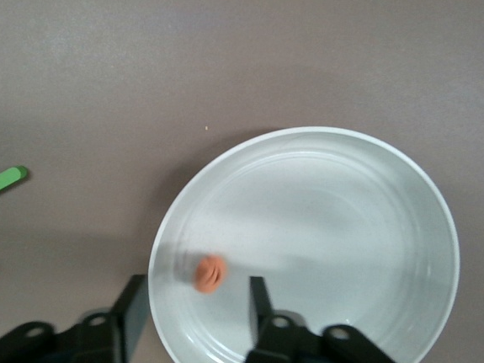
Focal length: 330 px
Operator: How far is it, along the gripper's heading, from the fingertips to the beige plate at (353, 216)?
Robot: The beige plate at (353, 216): 6.0 cm.
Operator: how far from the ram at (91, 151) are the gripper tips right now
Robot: I don't see the ram anywhere in the frame.
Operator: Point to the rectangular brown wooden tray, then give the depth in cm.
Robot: I don't see any rectangular brown wooden tray in this image.
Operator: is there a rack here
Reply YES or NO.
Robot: NO.
